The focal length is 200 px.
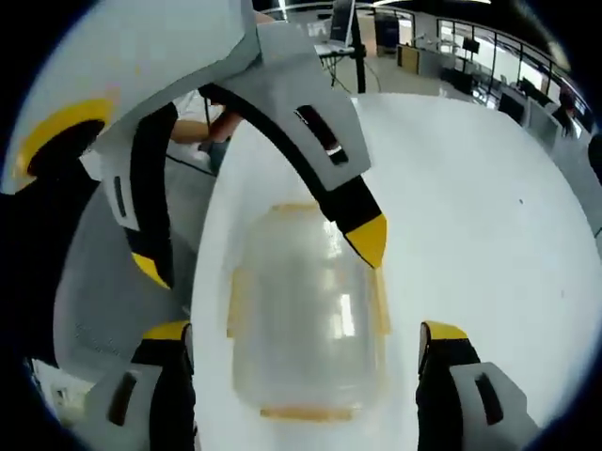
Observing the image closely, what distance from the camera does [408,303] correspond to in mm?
184

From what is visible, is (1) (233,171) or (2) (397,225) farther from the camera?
(1) (233,171)

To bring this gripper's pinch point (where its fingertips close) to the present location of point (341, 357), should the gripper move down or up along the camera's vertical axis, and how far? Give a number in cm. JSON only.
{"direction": "down", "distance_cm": 7.1}

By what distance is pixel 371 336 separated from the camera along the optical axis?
175 millimetres

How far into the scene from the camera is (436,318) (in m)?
0.167

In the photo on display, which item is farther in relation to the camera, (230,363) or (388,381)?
(230,363)

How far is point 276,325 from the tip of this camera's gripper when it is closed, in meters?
0.094

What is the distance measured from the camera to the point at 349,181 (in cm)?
7.8

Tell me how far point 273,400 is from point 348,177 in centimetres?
22.0

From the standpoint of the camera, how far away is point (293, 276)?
0.741ft

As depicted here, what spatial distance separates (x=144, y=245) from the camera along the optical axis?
9.3cm

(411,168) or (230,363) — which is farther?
(411,168)

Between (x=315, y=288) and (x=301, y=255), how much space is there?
0.046 meters

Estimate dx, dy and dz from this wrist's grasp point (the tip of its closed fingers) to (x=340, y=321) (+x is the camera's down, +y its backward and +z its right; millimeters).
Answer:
(38, -62, 27)

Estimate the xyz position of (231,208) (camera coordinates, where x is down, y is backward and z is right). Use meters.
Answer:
(-0.038, -0.304, -0.116)

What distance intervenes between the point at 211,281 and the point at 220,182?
196mm

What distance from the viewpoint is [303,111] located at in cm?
6.2

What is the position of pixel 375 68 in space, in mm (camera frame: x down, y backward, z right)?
(-3710, -3154, 1625)

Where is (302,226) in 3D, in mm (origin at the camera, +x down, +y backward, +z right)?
(-6, -261, -2)

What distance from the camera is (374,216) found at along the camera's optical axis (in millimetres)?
87

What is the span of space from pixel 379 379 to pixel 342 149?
0.204 m

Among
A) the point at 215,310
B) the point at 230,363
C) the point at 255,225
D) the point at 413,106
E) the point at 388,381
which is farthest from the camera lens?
the point at 413,106

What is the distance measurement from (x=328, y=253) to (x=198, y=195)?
28.7 cm

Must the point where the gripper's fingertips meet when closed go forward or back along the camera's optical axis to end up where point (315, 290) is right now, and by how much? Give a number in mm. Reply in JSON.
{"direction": "forward", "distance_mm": 85}

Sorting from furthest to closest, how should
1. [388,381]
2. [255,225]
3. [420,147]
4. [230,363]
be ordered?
[420,147]
[255,225]
[230,363]
[388,381]

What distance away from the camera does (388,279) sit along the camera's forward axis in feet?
0.667

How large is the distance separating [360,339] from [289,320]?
7.8 cm
